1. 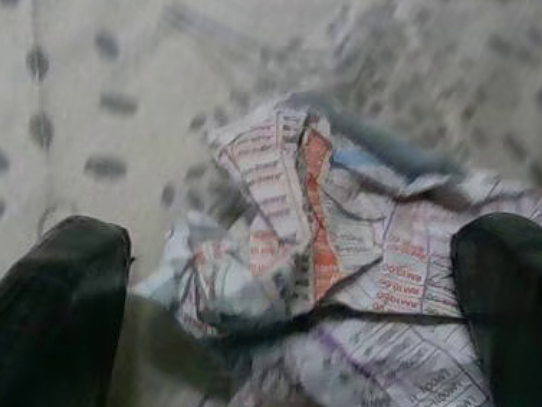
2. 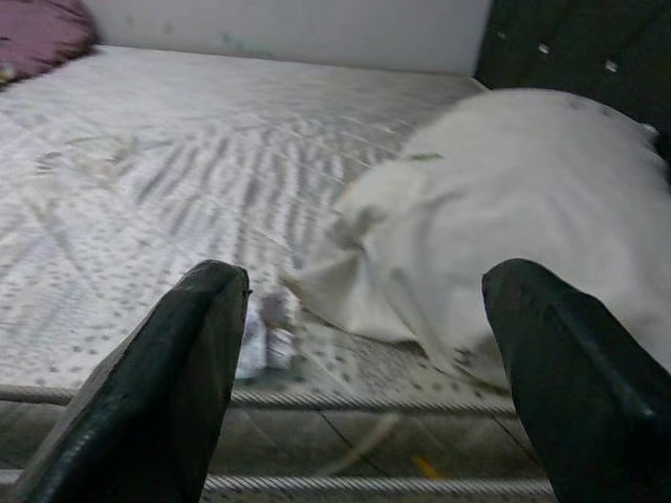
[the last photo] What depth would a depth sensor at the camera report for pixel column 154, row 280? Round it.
0.45 m.

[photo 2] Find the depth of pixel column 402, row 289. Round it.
0.38 m.

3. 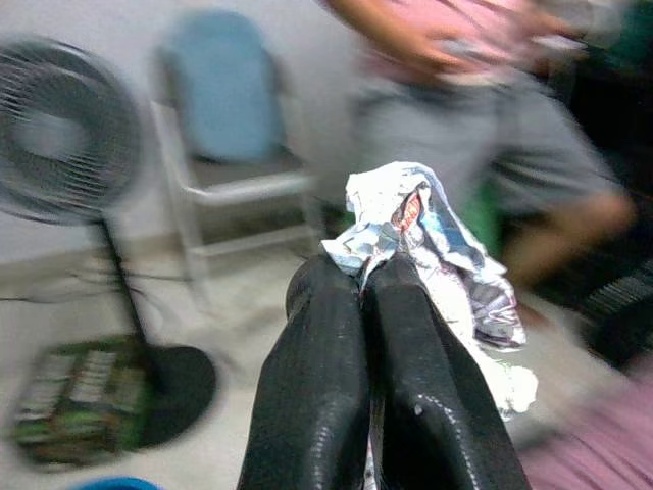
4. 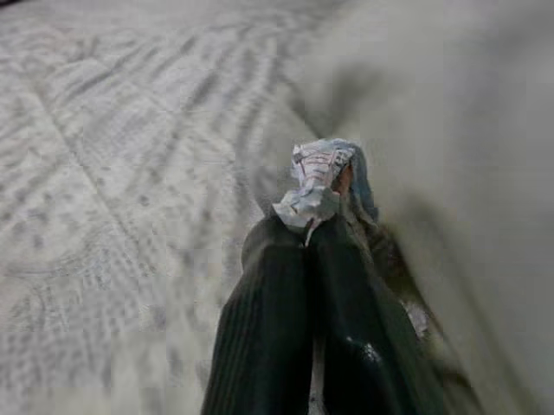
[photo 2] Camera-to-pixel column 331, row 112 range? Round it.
0.99 m.

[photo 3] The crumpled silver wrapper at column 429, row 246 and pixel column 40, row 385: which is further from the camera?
Pixel column 40, row 385.

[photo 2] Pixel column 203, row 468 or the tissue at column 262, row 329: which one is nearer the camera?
Pixel column 203, row 468.

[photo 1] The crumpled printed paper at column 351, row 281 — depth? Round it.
0.10 m.

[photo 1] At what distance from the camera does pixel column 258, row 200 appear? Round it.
0.10 m.

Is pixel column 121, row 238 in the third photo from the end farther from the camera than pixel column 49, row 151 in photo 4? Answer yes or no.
Yes.

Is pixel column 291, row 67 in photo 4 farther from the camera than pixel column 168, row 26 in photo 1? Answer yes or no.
Yes.

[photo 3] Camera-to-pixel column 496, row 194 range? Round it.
0.93 m.

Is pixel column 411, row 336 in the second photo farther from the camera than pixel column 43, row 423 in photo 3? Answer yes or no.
No.

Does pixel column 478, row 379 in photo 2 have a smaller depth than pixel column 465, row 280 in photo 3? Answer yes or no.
No.

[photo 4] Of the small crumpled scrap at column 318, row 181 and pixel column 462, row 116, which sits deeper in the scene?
Pixel column 462, row 116.

